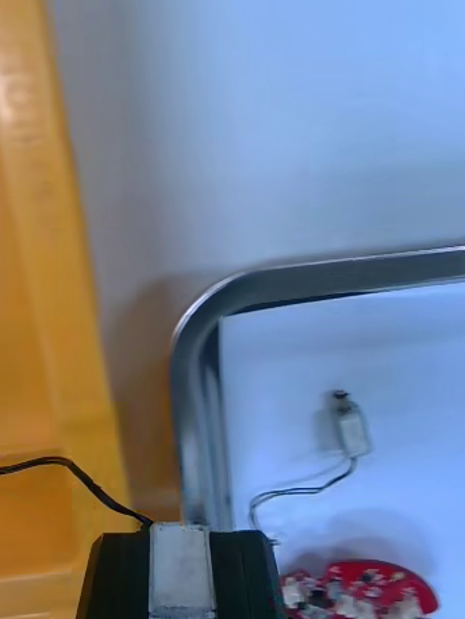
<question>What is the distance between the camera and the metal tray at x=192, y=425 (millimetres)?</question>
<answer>196</answer>
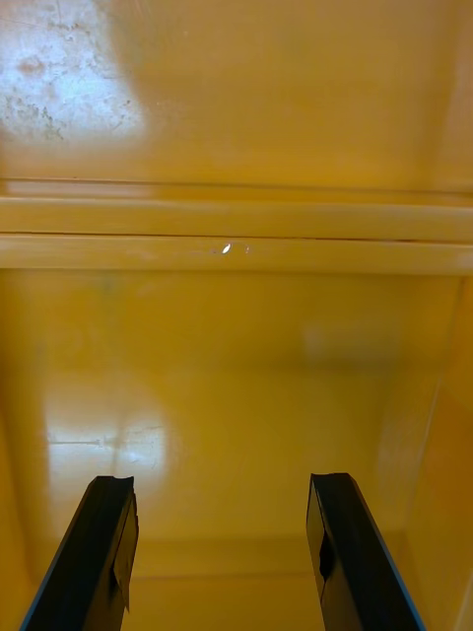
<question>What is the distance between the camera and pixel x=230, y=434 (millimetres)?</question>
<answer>273</answer>
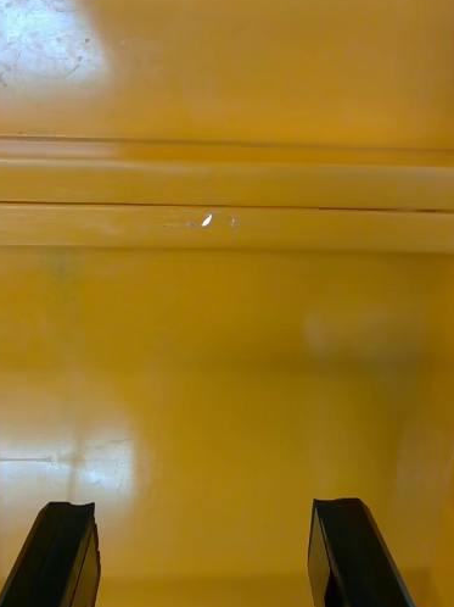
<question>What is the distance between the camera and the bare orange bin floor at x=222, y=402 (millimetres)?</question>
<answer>266</answer>
